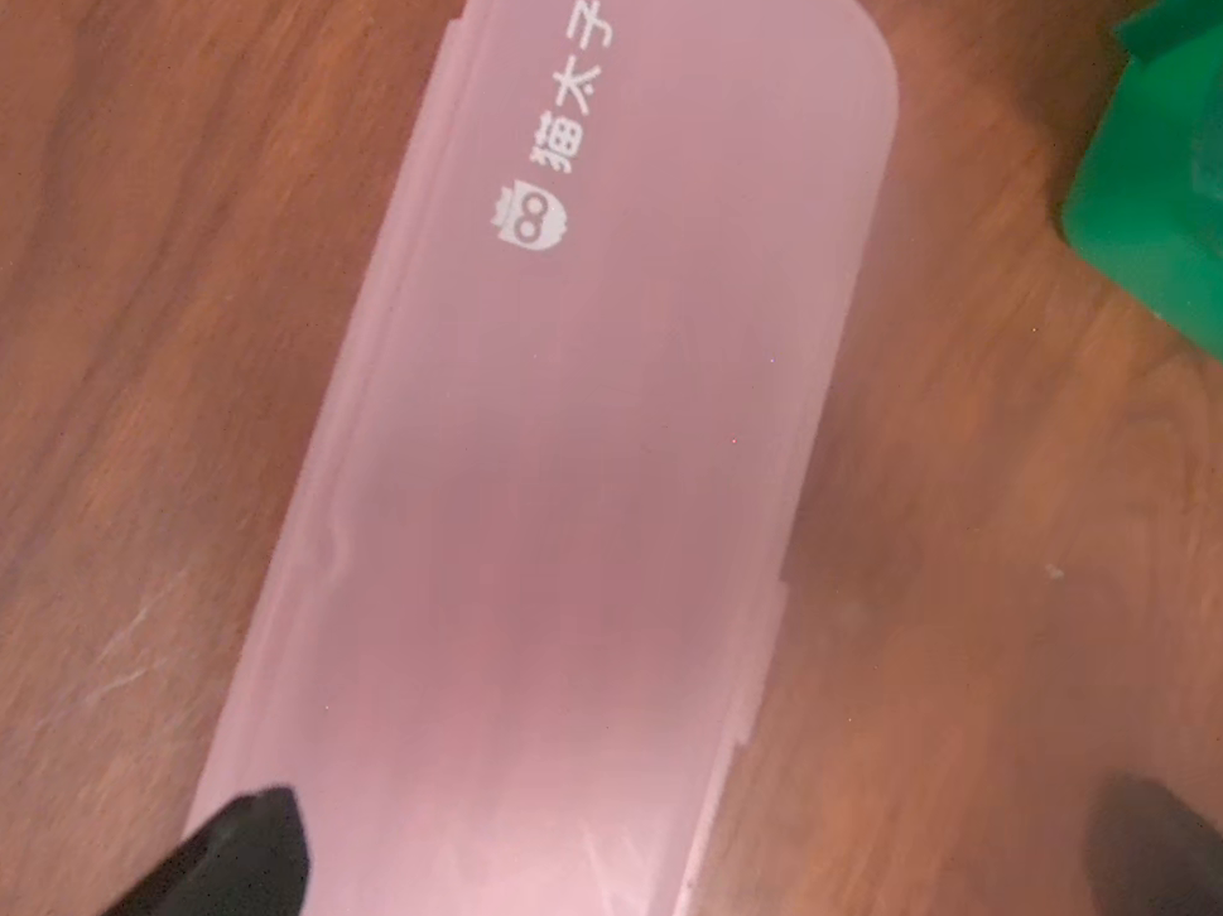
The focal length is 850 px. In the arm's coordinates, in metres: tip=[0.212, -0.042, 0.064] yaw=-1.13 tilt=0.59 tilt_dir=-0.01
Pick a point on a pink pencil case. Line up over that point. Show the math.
Pink pencil case: pixel (499, 681)
Where the gripper would land: (634, 691)
Offset right in the image ≈ -0.021 m
Offset up in the image ≈ 0.003 m
Image right, in the arm's axes = (cos(yaw), sin(yaw)) = (cos(-1.13), sin(-1.13)) = (0.427, -0.904)
Image up, in the arm's axes = (-sin(yaw), cos(yaw)) = (0.904, 0.427)
Move = offset right × image right + offset up × image up = -0.021 × (0.427, -0.904) + 0.003 × (0.904, 0.427) = (-0.006, 0.020) m
Goal = tip + move = (0.212, -0.042) + (-0.006, 0.020) = (0.206, -0.022) m
Length of the move = √((-0.006)² + 0.020²) = 0.021 m
Lined up before moving (within 0.02 m)? 0.021 ≥ 0.02, so no
